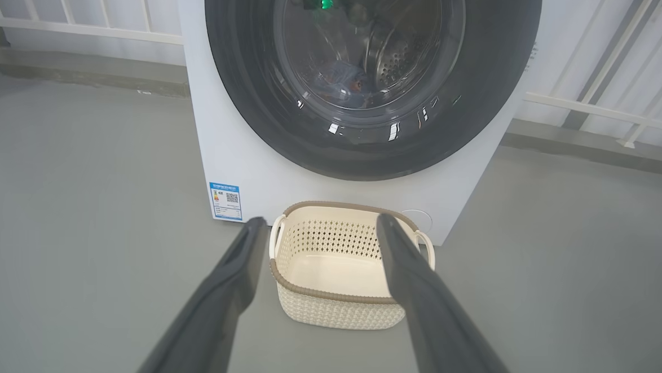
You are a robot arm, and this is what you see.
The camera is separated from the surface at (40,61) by 118.3 cm.
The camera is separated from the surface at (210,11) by 37.8 cm.
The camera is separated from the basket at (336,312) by 45.4 cm.
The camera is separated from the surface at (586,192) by 106.5 cm.
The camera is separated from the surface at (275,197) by 61.7 cm.
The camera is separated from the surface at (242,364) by 44.7 cm.
